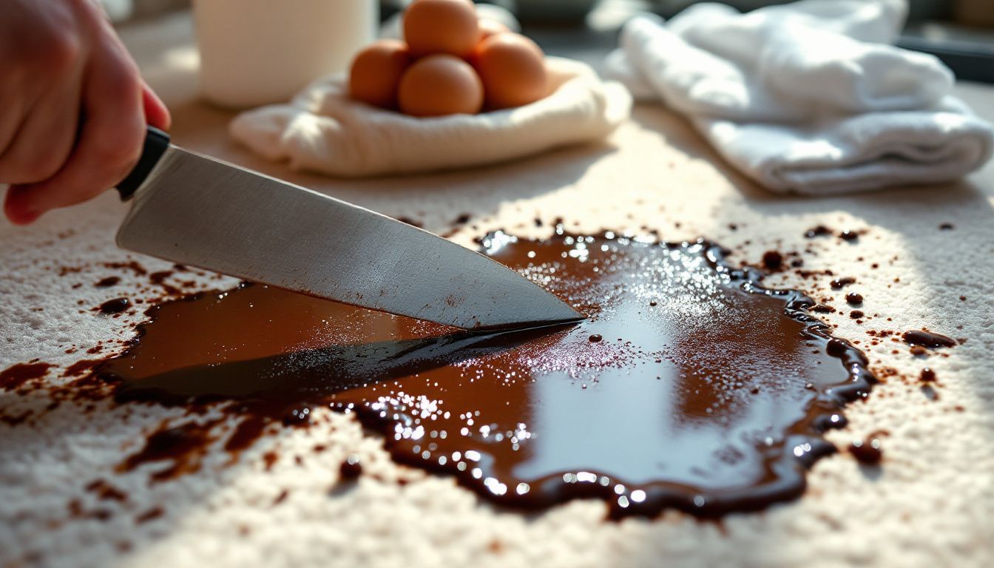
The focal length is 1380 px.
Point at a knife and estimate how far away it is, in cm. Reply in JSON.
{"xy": [315, 242], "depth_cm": 58.5}
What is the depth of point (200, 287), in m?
0.658
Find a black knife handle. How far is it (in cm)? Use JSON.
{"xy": [144, 162], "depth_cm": 55.8}
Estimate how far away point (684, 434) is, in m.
0.538
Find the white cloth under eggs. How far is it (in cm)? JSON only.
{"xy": [430, 140], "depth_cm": 80.3}
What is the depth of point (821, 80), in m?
0.821
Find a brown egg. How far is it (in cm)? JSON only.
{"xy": [441, 88], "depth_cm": 82.1}
